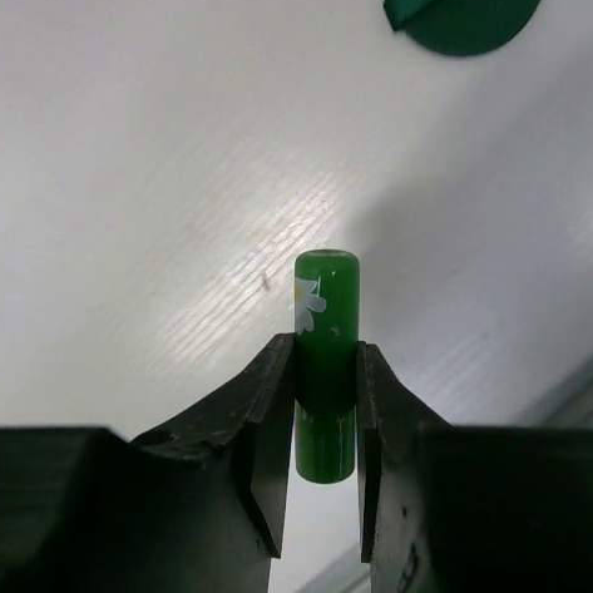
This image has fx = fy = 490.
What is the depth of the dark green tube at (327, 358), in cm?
14.1
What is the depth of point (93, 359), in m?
0.215
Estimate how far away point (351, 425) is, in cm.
14.3
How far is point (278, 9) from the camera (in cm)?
17.7
